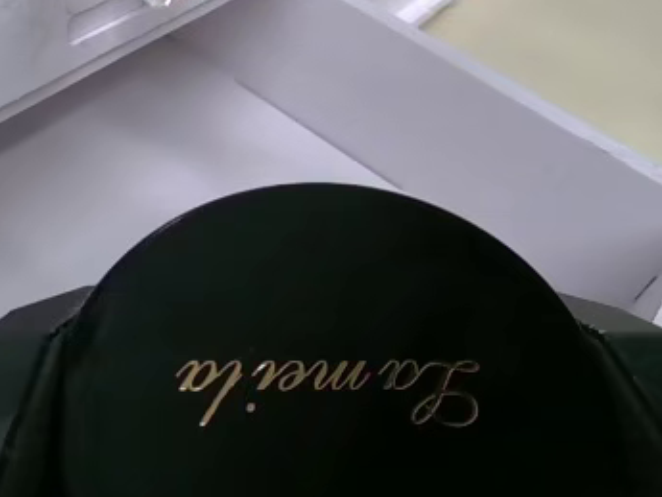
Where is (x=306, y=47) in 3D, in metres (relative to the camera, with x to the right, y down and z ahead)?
(-0.007, -0.050, 0.191)

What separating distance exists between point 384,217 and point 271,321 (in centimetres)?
1.8

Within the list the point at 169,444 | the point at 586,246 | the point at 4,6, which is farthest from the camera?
the point at 586,246

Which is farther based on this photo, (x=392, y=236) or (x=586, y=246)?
(x=586, y=246)

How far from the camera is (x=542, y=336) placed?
3.01 inches

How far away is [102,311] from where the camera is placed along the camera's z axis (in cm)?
7.3

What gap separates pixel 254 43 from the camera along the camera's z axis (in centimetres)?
19.9

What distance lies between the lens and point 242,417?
0.068 metres

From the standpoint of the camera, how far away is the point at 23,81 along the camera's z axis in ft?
0.401

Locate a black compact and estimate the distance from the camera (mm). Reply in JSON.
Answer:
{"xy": [331, 436], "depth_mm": 68}

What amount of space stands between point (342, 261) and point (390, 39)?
0.359 ft

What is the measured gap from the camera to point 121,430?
0.067 metres

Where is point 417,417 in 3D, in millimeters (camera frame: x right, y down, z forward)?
(8, 15, 70)

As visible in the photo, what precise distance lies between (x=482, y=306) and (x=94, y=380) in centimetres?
3.8

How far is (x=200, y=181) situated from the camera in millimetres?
185

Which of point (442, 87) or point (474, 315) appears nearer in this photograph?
point (474, 315)

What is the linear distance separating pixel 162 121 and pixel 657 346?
14.5 centimetres

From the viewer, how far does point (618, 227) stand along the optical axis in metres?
0.162
